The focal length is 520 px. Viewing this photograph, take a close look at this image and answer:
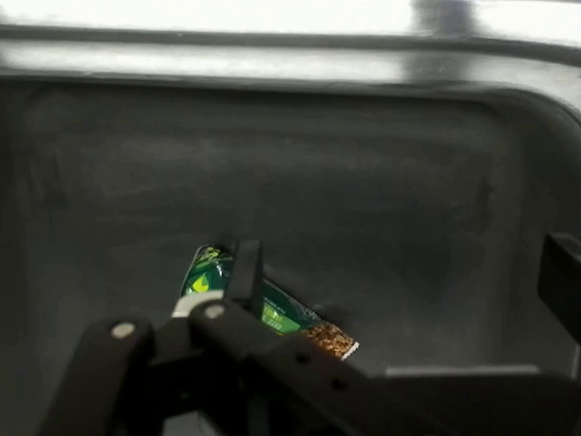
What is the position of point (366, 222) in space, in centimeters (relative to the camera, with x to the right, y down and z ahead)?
(5.4, 0.3, 36.8)

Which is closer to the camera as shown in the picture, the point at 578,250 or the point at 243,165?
the point at 578,250

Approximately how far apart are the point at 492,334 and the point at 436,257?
0.07 m

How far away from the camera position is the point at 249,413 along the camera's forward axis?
0.330 ft

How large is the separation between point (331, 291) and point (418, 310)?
65 millimetres

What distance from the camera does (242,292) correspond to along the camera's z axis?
0.13 meters

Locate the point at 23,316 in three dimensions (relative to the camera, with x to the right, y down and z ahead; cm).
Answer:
(-20.1, 7.4, 39.8)

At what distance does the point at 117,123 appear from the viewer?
1.206 ft

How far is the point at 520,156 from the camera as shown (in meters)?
0.32

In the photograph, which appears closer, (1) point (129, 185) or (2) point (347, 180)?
(2) point (347, 180)

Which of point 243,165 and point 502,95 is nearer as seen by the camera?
point 502,95

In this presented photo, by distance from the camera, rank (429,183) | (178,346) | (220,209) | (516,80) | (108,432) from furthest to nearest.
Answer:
(220,209) > (429,183) > (516,80) > (178,346) > (108,432)

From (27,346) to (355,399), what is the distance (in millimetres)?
394

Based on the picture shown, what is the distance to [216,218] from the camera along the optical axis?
385mm

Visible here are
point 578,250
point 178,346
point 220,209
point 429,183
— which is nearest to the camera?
point 178,346

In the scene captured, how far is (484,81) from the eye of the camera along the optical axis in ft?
0.71

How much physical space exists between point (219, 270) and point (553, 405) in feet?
1.01

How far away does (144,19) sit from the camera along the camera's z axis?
0.22m

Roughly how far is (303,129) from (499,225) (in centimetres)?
14.9

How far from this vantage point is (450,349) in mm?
387

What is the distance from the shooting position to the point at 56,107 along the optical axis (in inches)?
14.18

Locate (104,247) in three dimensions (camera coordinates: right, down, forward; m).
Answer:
(-0.144, 0.022, 0.405)
